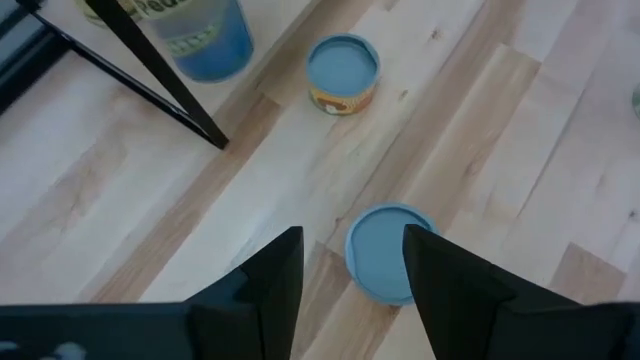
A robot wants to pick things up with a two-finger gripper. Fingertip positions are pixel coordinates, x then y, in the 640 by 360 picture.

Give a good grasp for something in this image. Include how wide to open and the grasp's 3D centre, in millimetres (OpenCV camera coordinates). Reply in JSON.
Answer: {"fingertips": [[296, 81], [386, 85]], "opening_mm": 84, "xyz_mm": [17, -94, 303]}

